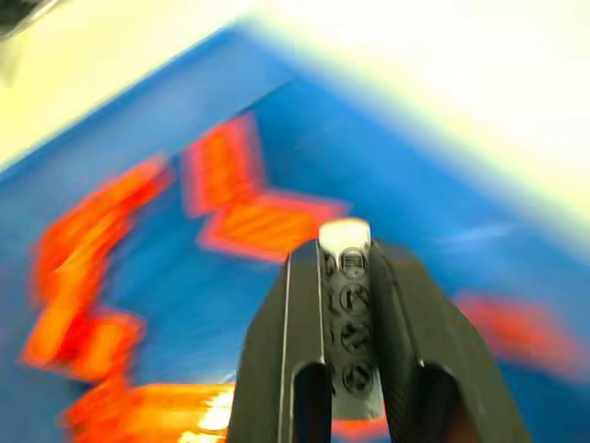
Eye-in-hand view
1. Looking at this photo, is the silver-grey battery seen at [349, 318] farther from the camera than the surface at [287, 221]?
no
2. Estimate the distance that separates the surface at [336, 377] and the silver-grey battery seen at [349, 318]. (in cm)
1.3 cm
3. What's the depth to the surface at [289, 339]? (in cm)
6.1 cm
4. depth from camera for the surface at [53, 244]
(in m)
0.238 m
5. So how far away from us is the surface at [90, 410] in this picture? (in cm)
17.2 cm
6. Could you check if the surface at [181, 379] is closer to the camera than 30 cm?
yes
